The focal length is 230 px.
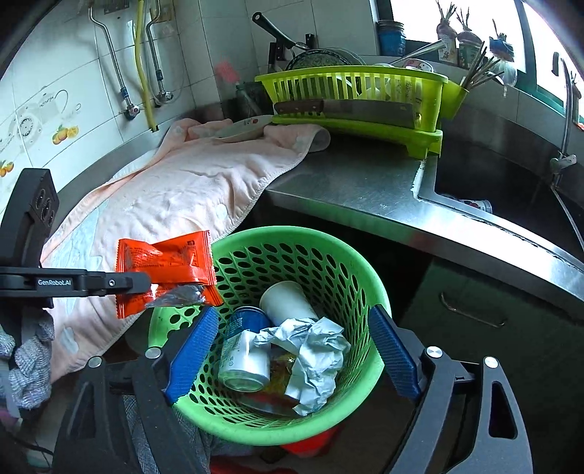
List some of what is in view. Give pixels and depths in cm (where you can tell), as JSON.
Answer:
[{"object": "crumpled white paper ball", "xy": [314, 357], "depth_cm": 22.1}, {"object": "blue-and-white can", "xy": [245, 350], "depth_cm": 24.4}, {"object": "lime dish rack", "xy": [357, 95], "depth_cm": 34.5}, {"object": "sink", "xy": [511, 190]}, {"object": "steel counter", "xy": [365, 181], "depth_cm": 31.8}, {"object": "white cup", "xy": [289, 300], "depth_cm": 30.8}]

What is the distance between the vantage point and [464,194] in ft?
1.550

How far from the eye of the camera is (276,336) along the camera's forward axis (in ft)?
0.736

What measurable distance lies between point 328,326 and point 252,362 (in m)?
0.099

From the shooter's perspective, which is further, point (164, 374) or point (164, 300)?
point (164, 300)

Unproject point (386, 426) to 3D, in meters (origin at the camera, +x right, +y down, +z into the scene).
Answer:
(0.234, 0.439, 0.384)

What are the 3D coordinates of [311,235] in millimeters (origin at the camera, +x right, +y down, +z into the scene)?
(26, -17, 291)

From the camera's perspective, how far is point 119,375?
0.183 ft

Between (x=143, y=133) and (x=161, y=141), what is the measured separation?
0.261 ft

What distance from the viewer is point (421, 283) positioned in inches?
10.96

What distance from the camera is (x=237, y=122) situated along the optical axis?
0.626m

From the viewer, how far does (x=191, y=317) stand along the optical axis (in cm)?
28.4

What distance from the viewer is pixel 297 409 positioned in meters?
0.196

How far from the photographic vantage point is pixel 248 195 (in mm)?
343

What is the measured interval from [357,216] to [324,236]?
5.0 cm

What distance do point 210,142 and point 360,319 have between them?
0.591 meters

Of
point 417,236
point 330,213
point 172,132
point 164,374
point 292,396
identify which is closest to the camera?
point 164,374

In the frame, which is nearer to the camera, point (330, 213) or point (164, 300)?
point (164, 300)
